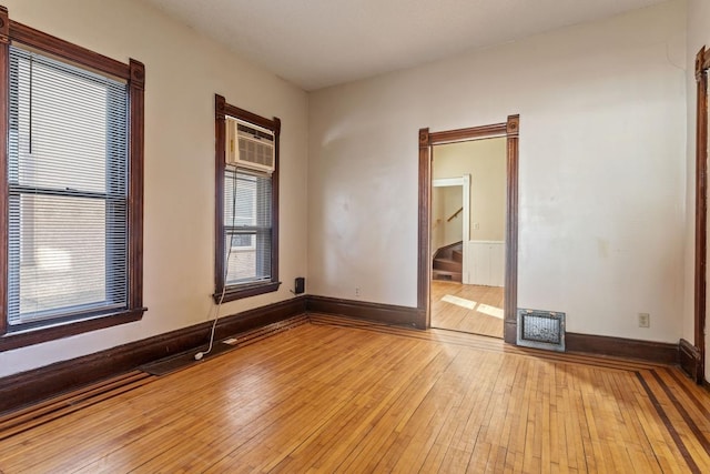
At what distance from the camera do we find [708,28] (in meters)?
2.57

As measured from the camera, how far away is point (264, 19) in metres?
3.19

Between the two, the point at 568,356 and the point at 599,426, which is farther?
the point at 568,356

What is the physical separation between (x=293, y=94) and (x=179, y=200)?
2209 mm

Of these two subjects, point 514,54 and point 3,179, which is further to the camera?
point 514,54

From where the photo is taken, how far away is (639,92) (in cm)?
309

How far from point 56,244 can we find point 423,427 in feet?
8.86

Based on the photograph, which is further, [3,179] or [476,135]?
[476,135]

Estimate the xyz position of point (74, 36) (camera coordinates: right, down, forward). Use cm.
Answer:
(-196, -141, 252)

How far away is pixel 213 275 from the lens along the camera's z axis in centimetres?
359

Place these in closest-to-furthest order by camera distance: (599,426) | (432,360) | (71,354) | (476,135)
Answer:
(599,426)
(71,354)
(432,360)
(476,135)

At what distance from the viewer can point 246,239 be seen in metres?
4.05

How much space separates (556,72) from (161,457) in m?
4.24

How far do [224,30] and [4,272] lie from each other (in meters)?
2.62

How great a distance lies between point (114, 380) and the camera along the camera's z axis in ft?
8.80

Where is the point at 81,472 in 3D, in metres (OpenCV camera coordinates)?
(-1.28, 1.10, 1.69)

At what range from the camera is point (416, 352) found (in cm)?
336

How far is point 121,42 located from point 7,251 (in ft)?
5.68

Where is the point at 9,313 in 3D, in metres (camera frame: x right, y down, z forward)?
(-2.17, 0.48, 2.26)

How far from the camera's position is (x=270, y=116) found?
168 inches

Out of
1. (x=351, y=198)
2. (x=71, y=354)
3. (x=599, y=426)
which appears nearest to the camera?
(x=599, y=426)

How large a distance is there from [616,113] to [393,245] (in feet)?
8.15

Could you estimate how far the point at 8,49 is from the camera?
2.21 metres
